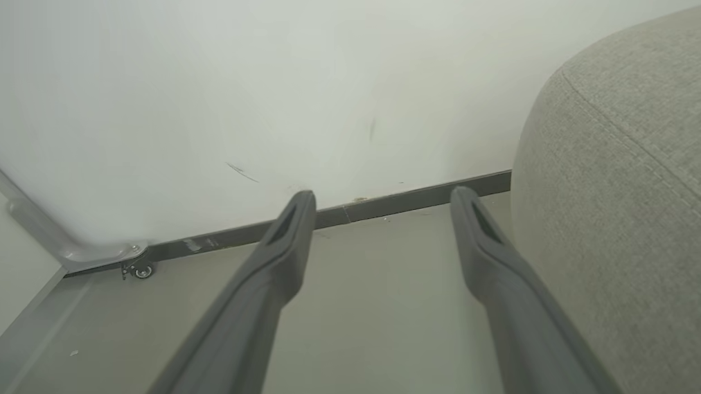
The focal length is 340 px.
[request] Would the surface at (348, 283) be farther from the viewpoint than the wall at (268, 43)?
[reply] yep
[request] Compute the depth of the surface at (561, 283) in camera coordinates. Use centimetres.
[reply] approximately 21.9 cm
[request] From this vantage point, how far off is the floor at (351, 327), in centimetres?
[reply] approximately 52.6 cm
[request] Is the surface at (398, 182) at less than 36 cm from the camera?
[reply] nope
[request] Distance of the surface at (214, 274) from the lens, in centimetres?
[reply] approximately 71.8 cm
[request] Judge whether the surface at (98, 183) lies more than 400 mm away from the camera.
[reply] yep
